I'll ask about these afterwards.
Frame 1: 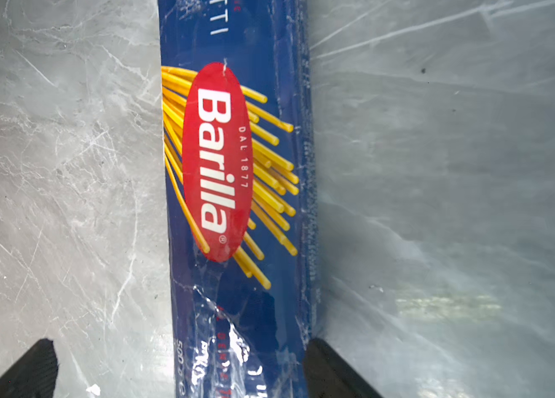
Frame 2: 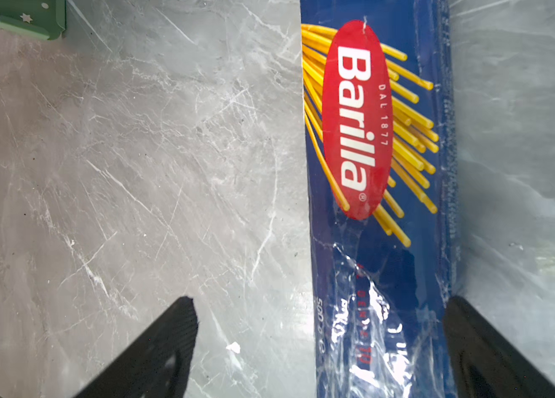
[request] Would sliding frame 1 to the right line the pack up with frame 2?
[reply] yes
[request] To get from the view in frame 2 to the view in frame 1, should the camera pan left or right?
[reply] right
